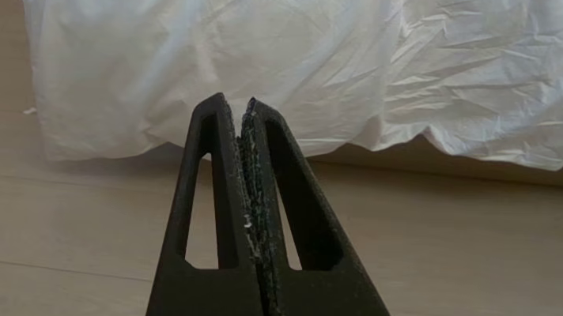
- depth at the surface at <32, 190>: 96.9 cm
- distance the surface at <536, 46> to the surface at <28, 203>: 89.5 cm
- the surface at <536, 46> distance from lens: 74.1 cm
